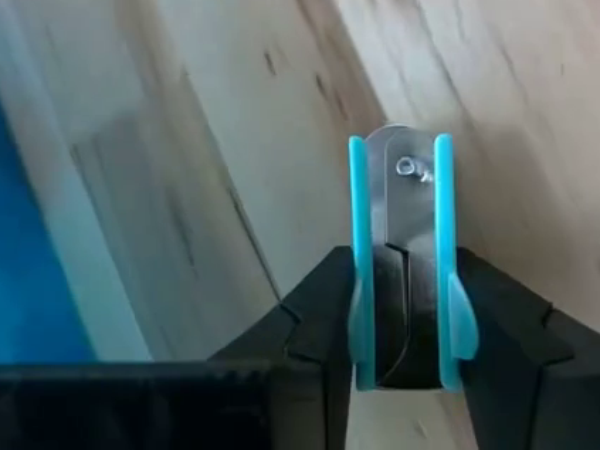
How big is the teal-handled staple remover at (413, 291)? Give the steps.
True size ≈ 5.4 cm
Edge pixels: (413, 129), (413, 388)
Size in the image = 388 - 129 = 259 px
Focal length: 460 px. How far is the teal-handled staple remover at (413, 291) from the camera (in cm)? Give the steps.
Distance from the camera = focal length × true size / size in the image = 460 × 5.4 / 259 = 9.6 cm
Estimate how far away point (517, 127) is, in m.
0.100
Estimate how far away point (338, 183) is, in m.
0.108
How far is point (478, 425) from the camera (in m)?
0.085
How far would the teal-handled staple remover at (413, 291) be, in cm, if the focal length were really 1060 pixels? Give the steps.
Distance from the camera = focal length × true size / size in the image = 1060 × 5.4 / 259 = 22.1 cm
